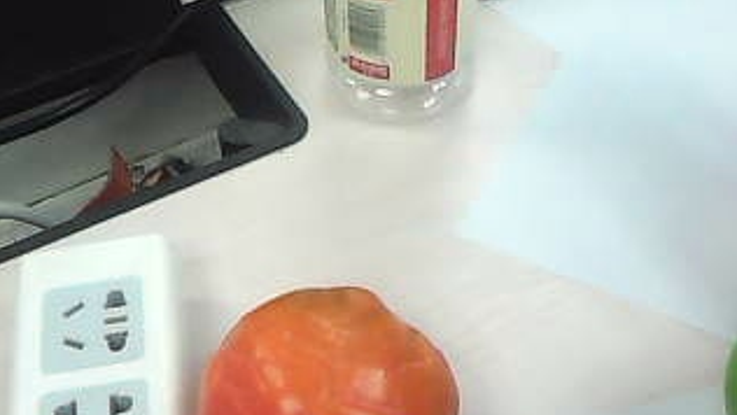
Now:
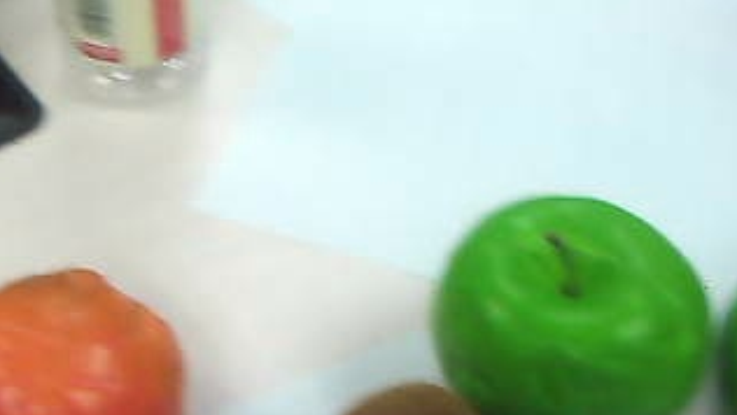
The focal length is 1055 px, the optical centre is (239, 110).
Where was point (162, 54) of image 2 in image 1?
[430, 74]
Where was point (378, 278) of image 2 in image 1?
[655, 326]
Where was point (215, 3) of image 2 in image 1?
[482, 24]
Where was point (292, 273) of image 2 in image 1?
[560, 311]
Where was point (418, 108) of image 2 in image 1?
[702, 148]
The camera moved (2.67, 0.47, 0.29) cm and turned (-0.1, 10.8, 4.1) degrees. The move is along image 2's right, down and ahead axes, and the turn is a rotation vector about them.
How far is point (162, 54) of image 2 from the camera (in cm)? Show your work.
Match in image 1: (430, 74)
Lens distortion: small
Corrected for the turn = (430, 74) rotated by (0.1, -10.8, -4.1) degrees = (226, 66)
Disparity in x = 226 - 162 = 64 px
Pixels from centre = 226 - 239 = -13 px
Depth = (focal length * move right - pixels from centre * move ahead) / disparity = (1055 * 2.67 - (-13) * 0.29) / 64 = (2816.85 - (-3.77)) / 64 = 2820.62 / 64 = 44.1 cm
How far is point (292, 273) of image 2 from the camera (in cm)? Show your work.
Match in image 1: (560, 311)
Lens distortion: small
Corrected for the turn = (560, 311) rotated by (0.1, -10.8, -4.1) degrees = (365, 286)
Disparity in x = 365 - 292 = 73 px
Pixels from centre = 365 - 239 = 126 px
Depth = (focal length * move right - pixels from centre * move ahead) / disparity = (1055 * 2.67 - 126 * 0.29) / 73 = (2816.85 - 36.54) / 73 = 2780.31 / 73 = 38.1 cm
